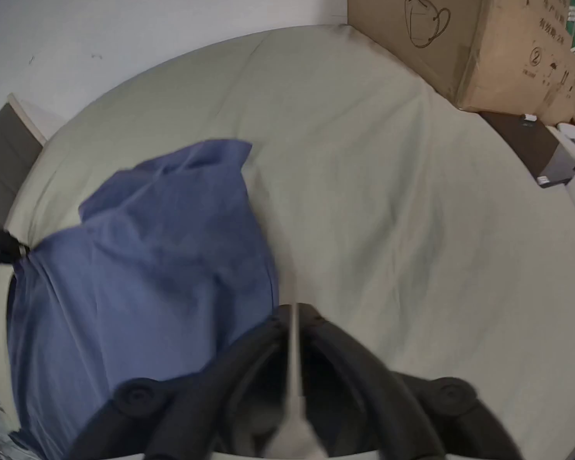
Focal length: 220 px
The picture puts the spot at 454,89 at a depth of 23.1 centimeters.
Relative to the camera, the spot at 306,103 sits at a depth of 25.8 centimeters.
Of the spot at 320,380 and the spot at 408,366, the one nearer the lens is the spot at 320,380.
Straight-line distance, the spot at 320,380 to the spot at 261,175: 17.7 centimeters.
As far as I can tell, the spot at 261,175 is 20.6 centimeters from the camera.
